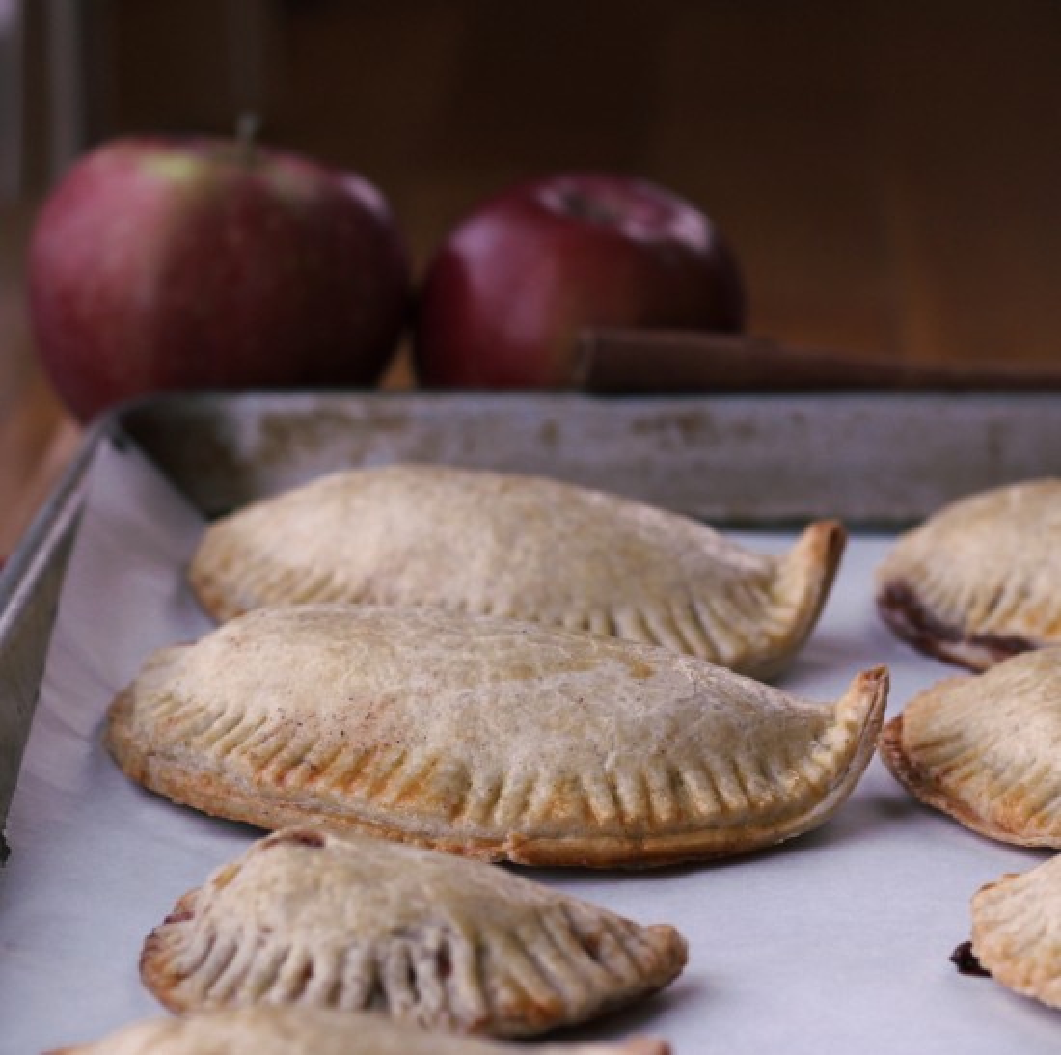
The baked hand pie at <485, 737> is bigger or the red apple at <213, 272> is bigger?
the baked hand pie
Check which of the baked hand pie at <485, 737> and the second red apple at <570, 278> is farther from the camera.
the second red apple
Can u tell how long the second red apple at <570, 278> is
about 72 mm
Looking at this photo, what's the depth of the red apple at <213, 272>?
about 721 mm
